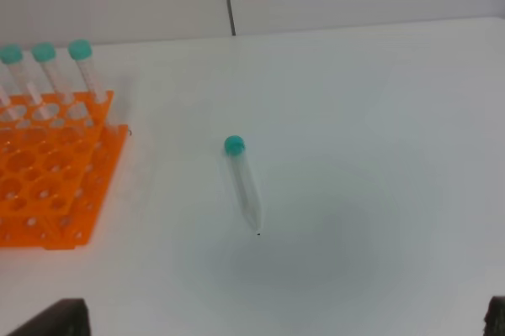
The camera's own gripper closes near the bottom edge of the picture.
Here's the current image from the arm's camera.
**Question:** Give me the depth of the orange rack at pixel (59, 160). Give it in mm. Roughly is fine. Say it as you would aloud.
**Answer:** Four hundred eighty-six millimetres.

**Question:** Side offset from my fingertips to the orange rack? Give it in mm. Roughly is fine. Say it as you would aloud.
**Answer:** Left: two hundred one millimetres.

